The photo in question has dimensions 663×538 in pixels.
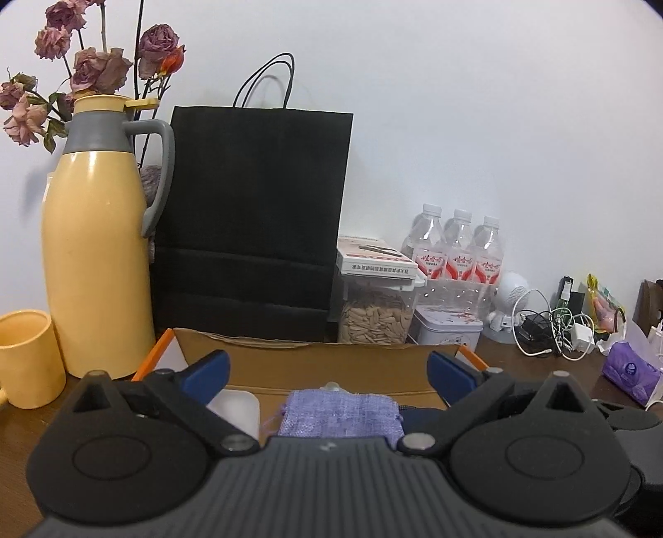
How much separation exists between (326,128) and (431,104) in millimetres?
248

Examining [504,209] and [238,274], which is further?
[504,209]

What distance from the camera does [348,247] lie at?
415mm

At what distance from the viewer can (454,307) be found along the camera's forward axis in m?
0.515

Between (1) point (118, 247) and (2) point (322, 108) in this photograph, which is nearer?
(1) point (118, 247)

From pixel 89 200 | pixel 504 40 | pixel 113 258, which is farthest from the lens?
pixel 504 40

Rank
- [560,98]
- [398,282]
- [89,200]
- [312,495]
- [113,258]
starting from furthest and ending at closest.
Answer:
1. [560,98]
2. [398,282]
3. [113,258]
4. [89,200]
5. [312,495]

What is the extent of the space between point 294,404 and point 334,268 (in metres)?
0.212

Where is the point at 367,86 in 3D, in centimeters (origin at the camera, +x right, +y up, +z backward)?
(6.6, 32.5, -45.5)

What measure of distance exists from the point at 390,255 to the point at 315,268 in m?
0.099

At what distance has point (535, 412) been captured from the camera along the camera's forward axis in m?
0.062

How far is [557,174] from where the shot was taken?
0.525 meters

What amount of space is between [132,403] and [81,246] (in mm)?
251

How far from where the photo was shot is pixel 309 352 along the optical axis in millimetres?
313

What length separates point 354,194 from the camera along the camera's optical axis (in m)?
0.508

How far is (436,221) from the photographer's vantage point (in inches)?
19.60

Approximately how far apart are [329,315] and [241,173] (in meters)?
0.233

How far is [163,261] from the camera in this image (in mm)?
393

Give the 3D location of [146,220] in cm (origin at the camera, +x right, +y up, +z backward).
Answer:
(-19.1, 5.9, -27.9)

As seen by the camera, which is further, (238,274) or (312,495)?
(238,274)

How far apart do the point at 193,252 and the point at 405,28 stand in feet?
1.764

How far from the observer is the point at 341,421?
213 millimetres

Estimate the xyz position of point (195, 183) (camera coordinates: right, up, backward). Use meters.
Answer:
(-0.180, 0.126, -0.377)
